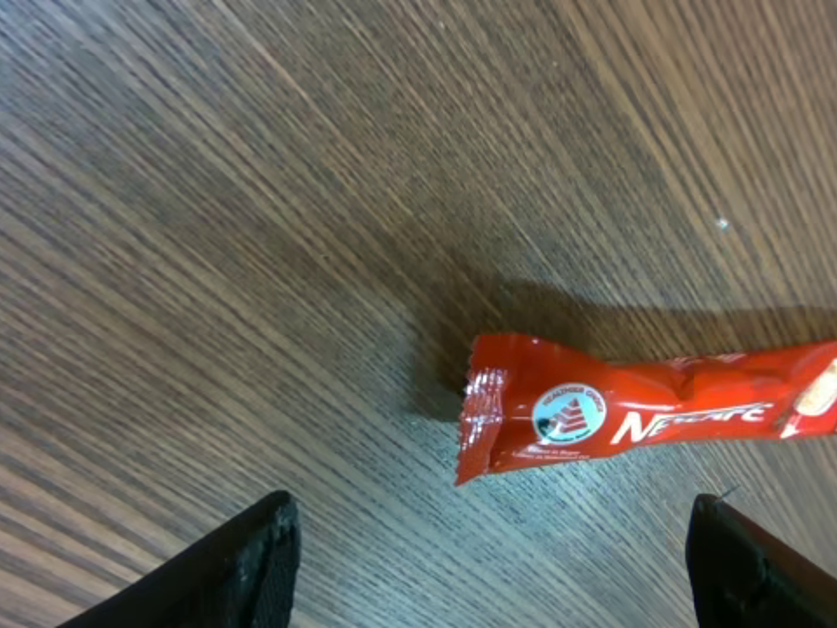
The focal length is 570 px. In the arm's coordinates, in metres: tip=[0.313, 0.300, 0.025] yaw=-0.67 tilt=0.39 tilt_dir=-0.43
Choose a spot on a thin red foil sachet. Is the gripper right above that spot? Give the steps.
Thin red foil sachet: at (562, 407)
Spot straight below the gripper: (455, 456)
Gap right in the image: about 0.022 m
Gap up in the image: about 0.008 m
Image right, in the arm's axes = (cos(yaw), sin(yaw)) = (cos(-0.67), sin(-0.67)) = (0.784, -0.621)
Image up, in the arm's axes = (-sin(yaw), cos(yaw)) = (0.621, 0.784)
Move = gap right * image right + gap up * image up = 0.022 * (0.784, -0.621) + 0.008 * (0.621, 0.784) = (0.022, -0.007) m
New position = tip + move = (0.313, 0.300) + (0.022, -0.007) = (0.335, 0.293) m
Length of the move = sqrt(0.022^2 + (-0.007)^2) = 0.023 m
Lined up (within 0.02 m)? 0.023 >= 0.02, so no
